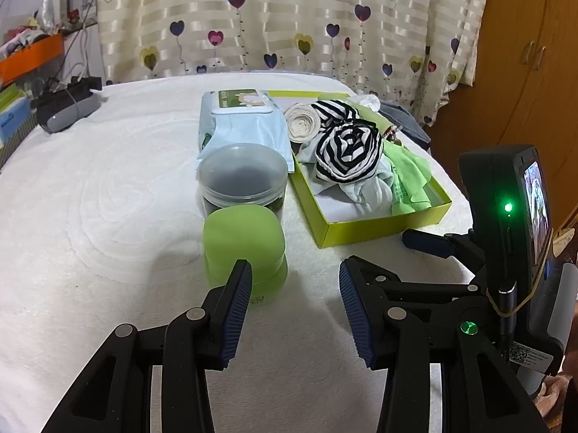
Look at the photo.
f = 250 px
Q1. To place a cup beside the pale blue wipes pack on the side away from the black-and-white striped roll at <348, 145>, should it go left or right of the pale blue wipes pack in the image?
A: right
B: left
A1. B

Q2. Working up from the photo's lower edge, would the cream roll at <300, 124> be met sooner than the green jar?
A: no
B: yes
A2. A

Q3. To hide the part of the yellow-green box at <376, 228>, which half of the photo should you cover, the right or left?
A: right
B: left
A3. A

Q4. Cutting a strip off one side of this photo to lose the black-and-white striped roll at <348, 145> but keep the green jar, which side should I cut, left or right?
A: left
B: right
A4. B

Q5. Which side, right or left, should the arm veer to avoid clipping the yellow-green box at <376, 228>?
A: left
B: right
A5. A

